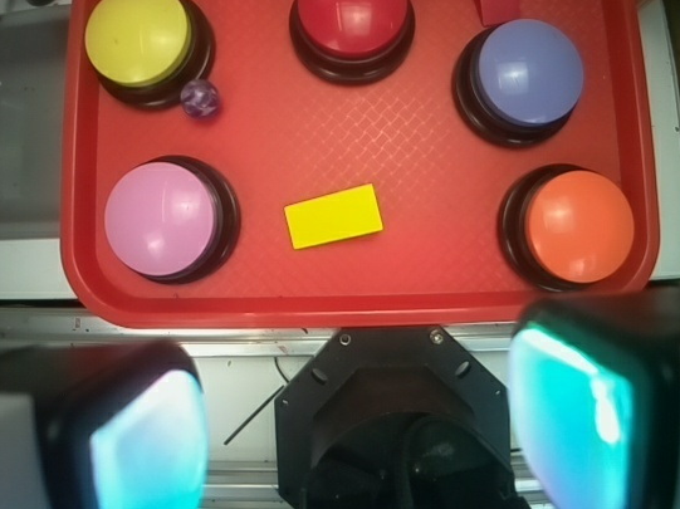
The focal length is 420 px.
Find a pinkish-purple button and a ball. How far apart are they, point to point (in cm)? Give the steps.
Pinkish-purple button: pixel (164, 219), depth ≈ 24.9 cm
Ball: pixel (201, 98), depth ≈ 25.9 cm
Difference across the image ≈ 7.9 cm
Depth difference = 25.9 − 24.9 = 1.0 cm
Straight-line distance = √(difference across the image² + depth difference²) = √(7.9² + 1.0²) = 8.0 cm
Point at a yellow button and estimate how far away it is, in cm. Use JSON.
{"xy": [136, 34], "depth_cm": 25.1}
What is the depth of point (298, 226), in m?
0.274
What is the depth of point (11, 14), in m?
0.295
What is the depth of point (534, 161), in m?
0.289
